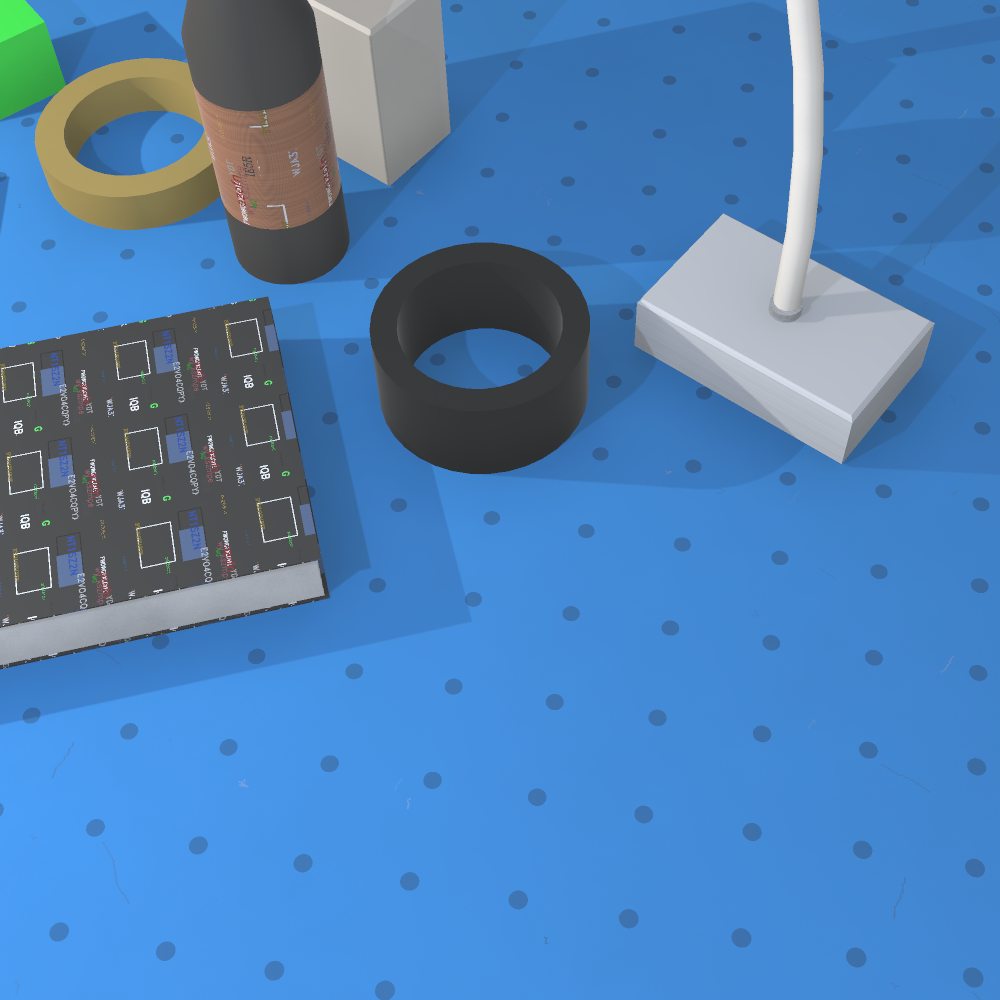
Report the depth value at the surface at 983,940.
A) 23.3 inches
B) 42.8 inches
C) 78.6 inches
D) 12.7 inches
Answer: A
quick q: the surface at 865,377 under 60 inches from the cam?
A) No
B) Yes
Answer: B
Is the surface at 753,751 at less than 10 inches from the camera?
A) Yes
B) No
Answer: B
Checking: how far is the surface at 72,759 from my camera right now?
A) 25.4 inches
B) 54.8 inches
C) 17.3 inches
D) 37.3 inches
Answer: A
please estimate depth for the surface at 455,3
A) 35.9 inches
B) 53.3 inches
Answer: A
